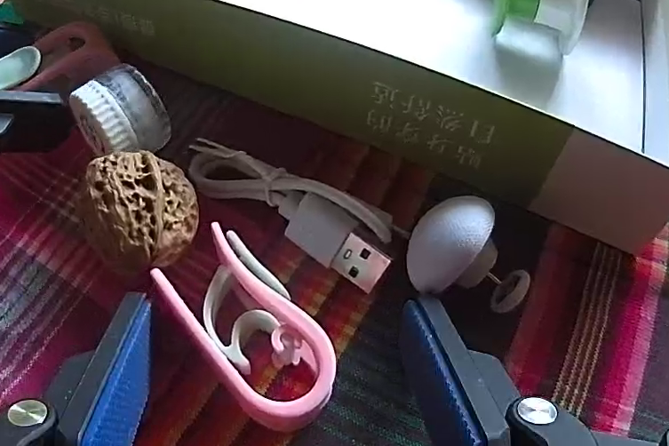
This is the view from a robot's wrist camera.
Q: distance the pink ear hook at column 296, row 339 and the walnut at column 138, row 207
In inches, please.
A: 1.8
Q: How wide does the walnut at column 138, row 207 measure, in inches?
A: 1.1
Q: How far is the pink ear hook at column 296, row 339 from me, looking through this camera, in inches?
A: 4.5
